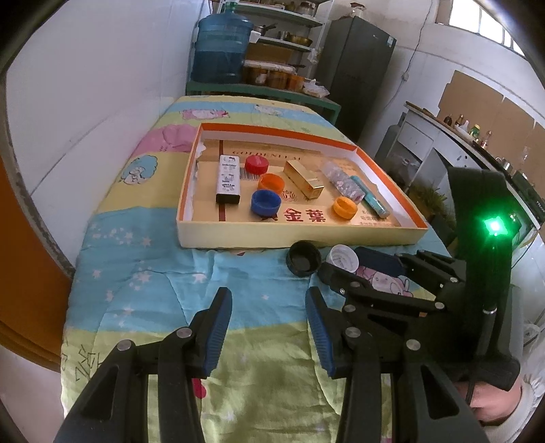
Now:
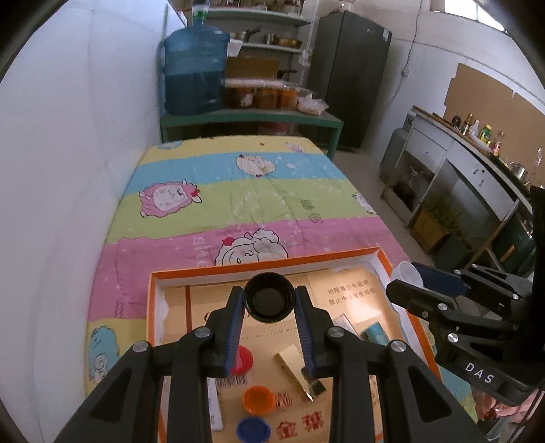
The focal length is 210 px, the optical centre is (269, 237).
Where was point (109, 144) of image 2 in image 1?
[164, 74]
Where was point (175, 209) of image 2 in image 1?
[210, 118]
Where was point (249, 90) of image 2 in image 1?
[263, 71]
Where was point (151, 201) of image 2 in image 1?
[190, 114]
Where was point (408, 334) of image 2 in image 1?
[386, 196]
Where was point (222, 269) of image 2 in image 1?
[250, 130]
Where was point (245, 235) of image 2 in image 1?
hidden
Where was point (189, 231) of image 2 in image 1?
hidden
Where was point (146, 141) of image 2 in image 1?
[177, 94]
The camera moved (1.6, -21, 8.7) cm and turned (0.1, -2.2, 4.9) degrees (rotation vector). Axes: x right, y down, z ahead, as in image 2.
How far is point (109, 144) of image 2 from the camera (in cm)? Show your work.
Match in image 1: (164, 74)
Lens distortion: too large to triangulate
Estimated depth ≈ 27.7 cm
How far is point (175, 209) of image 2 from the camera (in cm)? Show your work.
Match in image 1: (210, 118)
Lens distortion: too large to triangulate
Estimated depth ≈ 32.0 cm
